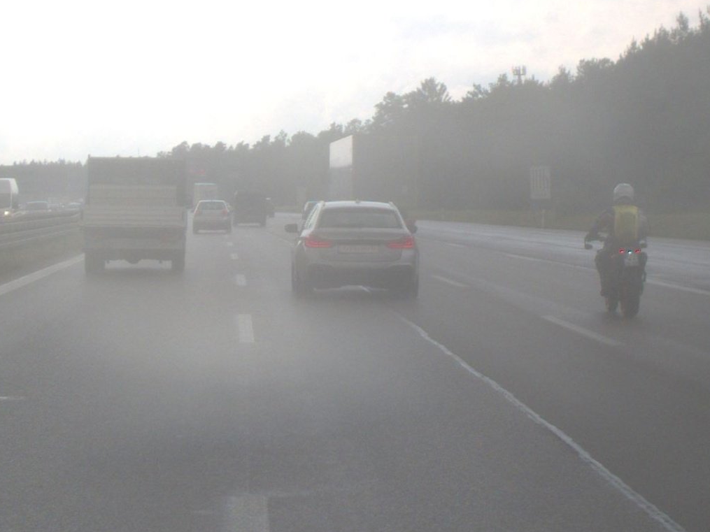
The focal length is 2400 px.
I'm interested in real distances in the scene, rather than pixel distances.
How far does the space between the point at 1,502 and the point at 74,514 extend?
610 millimetres

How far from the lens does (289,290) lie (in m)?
34.0

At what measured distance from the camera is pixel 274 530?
441 inches

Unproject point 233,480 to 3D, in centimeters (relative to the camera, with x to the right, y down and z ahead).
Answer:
(-67, 118, 1329)

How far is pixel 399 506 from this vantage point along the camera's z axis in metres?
12.2

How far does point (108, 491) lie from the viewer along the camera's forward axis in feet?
41.6

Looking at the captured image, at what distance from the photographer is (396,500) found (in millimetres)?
12289

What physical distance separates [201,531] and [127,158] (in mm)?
36902

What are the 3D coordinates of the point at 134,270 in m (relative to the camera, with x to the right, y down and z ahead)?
(-4.18, 0.08, 45.32)

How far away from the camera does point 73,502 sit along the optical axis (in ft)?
39.8

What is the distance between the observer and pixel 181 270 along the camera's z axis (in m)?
45.4

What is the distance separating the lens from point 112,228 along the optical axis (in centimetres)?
4508

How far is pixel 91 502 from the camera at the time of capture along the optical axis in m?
12.0

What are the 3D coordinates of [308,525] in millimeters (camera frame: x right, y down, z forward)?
(-225, 1247, 11615)
